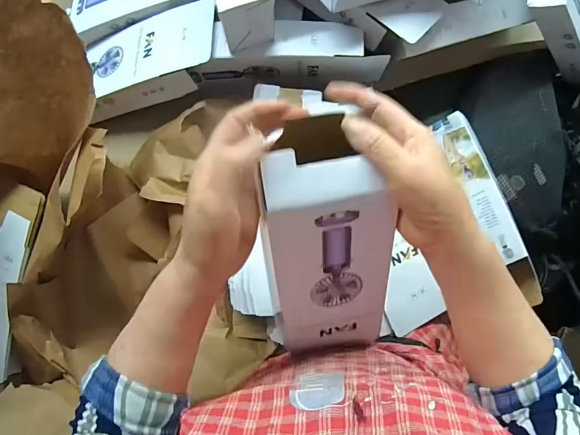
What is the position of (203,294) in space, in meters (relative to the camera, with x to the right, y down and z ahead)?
(-0.059, 0.050, 0.269)

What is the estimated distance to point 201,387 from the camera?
1.508ft

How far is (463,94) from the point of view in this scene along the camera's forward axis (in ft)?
1.830

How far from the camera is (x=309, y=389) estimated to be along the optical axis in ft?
1.012

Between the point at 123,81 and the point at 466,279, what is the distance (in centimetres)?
44.4

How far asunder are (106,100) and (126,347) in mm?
341

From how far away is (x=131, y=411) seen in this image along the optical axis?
279mm

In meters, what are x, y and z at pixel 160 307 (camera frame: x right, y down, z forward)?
(-0.096, 0.062, 0.283)

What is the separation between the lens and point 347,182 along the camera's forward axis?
27.1 centimetres

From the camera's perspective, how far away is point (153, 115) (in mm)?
550

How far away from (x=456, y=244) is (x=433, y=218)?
0.090 ft

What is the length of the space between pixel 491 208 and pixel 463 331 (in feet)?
0.595

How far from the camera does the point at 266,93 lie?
0.464 m

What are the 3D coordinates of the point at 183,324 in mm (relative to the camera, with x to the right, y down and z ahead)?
(-76, 72, 275)

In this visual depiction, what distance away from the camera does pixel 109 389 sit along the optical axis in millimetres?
280

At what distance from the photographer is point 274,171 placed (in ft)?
0.859

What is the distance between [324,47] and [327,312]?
289 mm
